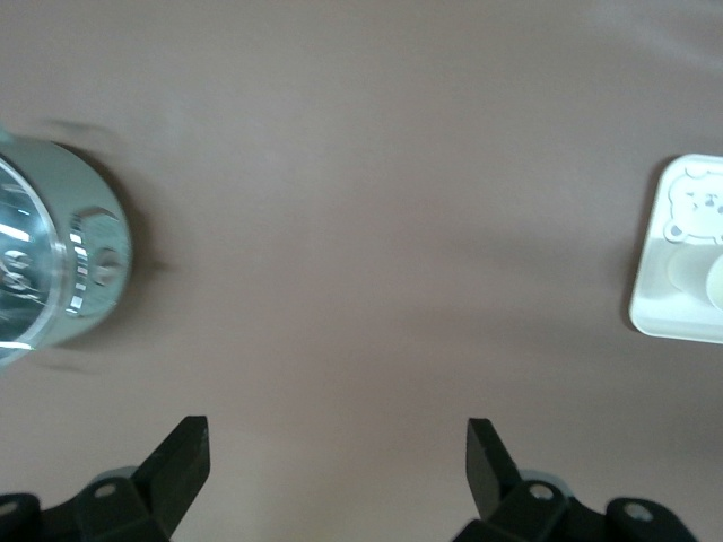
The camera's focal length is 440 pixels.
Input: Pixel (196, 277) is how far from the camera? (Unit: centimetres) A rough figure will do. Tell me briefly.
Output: Depth: 56 centimeters.
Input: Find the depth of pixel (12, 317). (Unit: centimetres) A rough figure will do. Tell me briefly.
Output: Somewhere near 47 centimeters.
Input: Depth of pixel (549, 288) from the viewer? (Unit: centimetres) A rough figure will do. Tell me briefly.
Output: Roughly 55 centimeters.
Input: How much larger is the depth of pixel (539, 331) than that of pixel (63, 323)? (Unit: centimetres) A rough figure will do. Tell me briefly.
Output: Looks like 10 centimeters.
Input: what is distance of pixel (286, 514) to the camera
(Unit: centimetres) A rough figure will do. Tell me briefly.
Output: Maybe 62 centimeters.
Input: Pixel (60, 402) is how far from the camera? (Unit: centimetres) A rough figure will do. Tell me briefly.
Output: Estimated at 60 centimeters.
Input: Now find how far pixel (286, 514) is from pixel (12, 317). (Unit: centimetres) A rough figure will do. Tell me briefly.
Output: I'd say 43 centimeters.
